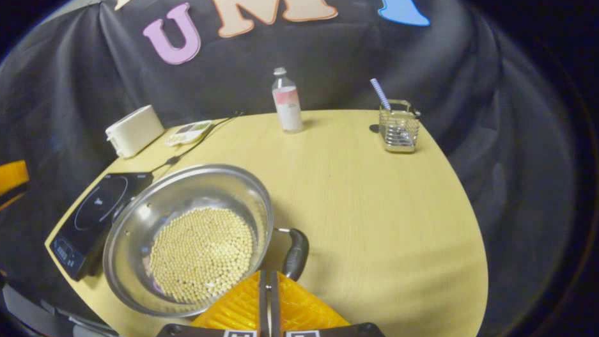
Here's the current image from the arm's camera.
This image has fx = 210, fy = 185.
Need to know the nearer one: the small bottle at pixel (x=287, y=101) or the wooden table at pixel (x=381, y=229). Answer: The wooden table
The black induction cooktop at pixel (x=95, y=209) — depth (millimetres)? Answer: ~300 mm
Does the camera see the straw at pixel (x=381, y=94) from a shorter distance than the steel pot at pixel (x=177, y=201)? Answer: No
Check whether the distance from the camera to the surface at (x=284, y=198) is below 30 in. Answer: Yes
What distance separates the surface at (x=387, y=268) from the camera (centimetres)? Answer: ~21.5 cm
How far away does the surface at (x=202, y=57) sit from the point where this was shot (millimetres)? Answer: ~564 mm
